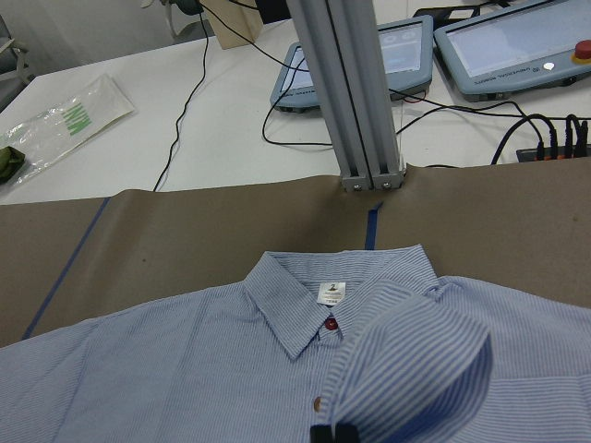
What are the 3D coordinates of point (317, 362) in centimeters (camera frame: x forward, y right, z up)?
(37.2, 1.8, -12.4)

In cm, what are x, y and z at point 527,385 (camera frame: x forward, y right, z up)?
(31.2, 16.9, -12.1)

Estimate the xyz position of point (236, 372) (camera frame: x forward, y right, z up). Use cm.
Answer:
(38.9, -5.4, -13.9)

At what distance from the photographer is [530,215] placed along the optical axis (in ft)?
1.316

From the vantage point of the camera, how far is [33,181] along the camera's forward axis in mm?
953

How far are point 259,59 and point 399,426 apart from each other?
963 millimetres

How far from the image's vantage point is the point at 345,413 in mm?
157

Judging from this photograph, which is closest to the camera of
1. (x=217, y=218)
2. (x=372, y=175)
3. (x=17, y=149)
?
(x=372, y=175)

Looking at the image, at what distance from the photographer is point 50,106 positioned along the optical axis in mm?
1198

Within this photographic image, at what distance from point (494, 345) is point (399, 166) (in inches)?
7.83

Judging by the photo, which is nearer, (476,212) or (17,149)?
(476,212)

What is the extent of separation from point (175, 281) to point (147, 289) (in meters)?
0.036

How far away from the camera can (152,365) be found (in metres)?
0.421

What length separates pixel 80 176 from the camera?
0.904 meters

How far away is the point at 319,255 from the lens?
446 mm

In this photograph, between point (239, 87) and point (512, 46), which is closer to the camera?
point (512, 46)

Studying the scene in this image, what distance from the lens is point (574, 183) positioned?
40.8 centimetres

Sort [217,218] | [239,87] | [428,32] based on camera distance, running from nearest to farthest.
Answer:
[217,218] → [428,32] → [239,87]

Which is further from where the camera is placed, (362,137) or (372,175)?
(372,175)

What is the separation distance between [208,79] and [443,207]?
2.462ft

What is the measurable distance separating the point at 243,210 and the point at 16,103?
1154 mm

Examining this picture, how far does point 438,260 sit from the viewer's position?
0.401 metres

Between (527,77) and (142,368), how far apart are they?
2.127ft
